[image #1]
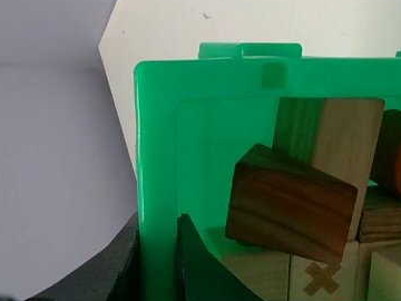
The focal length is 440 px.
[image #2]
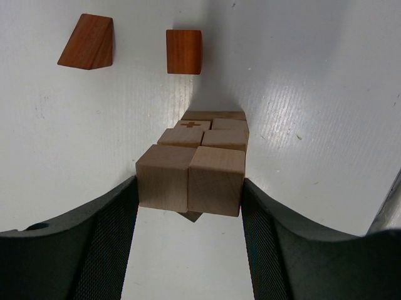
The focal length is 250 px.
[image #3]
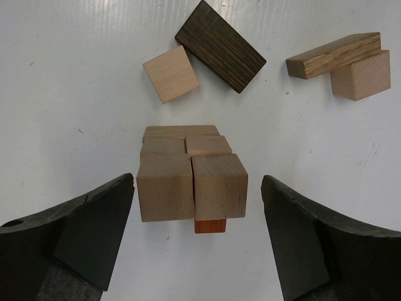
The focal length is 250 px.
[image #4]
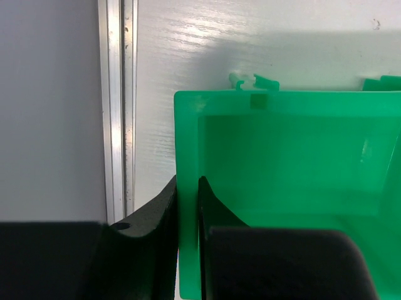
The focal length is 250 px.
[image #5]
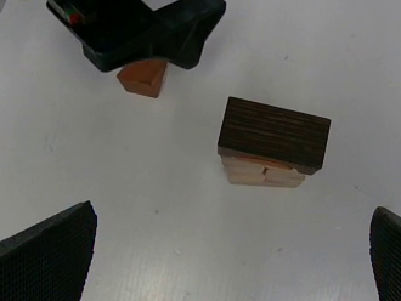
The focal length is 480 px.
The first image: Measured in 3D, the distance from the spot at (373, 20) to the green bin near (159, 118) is 21.4 centimetres.
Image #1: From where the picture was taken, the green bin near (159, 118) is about 10.9 centimetres away.
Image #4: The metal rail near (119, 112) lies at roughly 19.0 centimetres from the camera.
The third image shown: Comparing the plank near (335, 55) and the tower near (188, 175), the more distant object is the plank.
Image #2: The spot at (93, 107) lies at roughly 25.8 centimetres from the camera.
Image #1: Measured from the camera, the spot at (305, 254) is 16.0 centimetres away.
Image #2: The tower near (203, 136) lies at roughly 17.7 centimetres from the camera.
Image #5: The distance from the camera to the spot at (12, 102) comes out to 44.9 centimetres.
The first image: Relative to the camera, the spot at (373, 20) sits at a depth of 27.4 centimetres.
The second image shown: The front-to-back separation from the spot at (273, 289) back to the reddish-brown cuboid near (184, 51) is 12.7 centimetres.
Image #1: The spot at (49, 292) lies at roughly 8.0 centimetres from the camera.
